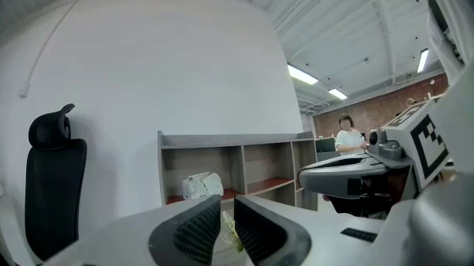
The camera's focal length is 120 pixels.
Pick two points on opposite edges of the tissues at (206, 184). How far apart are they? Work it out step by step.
True size ≈ 15.4 cm
Edge pixels: (181, 187), (221, 183)
Size in pixels = √((221 - 181)² + (187 - 183)²) = 40 px
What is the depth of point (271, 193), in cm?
66.6
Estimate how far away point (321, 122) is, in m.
4.902
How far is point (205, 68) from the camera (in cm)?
62.7
